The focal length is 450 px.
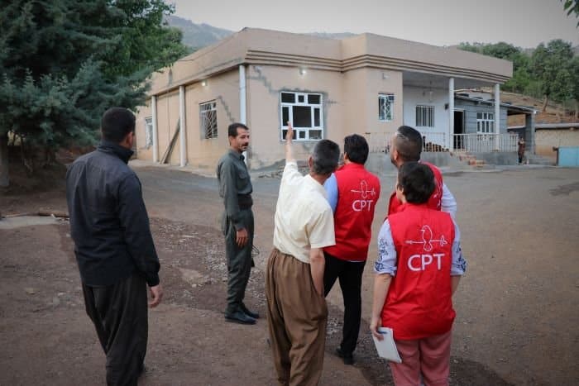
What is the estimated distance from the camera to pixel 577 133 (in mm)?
28469

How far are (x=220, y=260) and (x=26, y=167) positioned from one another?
7555 millimetres

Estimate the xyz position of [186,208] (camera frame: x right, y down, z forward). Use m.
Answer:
(-2.27, 0.35, 9.82)

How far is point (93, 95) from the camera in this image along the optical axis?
369 inches

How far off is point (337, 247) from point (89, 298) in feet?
5.54

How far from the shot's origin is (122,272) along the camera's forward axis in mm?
2580

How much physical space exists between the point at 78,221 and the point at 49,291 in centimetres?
280

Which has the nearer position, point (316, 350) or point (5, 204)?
point (316, 350)

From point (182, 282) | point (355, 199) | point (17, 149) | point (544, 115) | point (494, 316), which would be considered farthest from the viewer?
point (544, 115)

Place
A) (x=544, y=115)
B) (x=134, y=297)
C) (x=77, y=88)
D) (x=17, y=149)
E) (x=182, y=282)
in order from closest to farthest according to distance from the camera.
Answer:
(x=134, y=297) → (x=182, y=282) → (x=77, y=88) → (x=17, y=149) → (x=544, y=115)

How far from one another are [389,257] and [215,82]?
16027 millimetres

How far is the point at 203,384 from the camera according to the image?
316 cm

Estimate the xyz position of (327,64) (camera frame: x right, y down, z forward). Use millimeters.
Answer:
(1436, -4924, 17016)

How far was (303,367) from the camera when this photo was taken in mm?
2611

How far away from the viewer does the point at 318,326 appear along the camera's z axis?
105 inches

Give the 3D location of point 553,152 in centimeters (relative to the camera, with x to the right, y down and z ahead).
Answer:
(1758, -270, 2966)

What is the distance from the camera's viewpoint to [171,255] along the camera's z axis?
6.49 meters

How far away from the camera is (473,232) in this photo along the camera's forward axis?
24.8 feet

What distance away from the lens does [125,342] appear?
261 centimetres

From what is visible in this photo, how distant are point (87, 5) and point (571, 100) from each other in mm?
42119

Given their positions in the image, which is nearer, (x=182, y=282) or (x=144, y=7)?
(x=182, y=282)

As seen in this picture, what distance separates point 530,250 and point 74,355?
5.88 meters

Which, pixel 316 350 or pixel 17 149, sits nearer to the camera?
pixel 316 350
